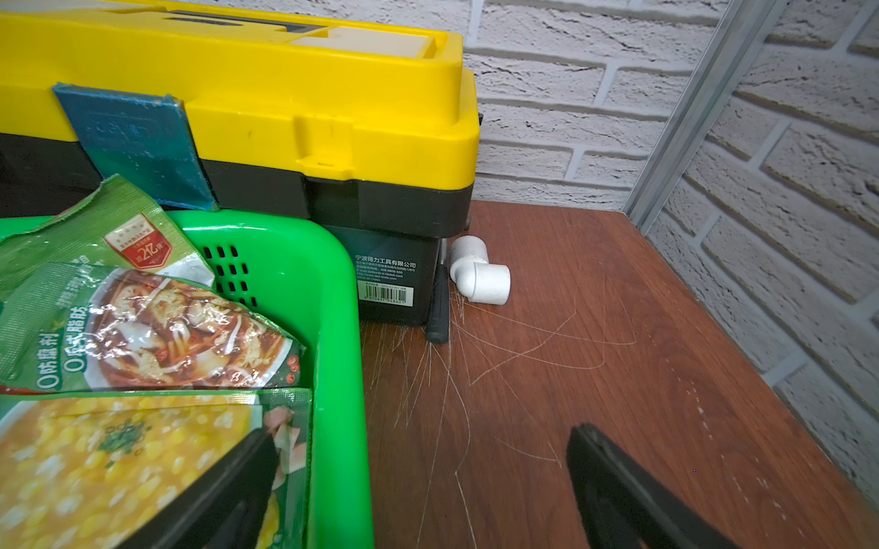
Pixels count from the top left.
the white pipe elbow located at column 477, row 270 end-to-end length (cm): 8
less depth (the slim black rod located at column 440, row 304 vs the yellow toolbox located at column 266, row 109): yellow toolbox
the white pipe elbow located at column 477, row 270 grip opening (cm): 4
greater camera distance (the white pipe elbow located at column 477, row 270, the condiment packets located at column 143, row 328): white pipe elbow
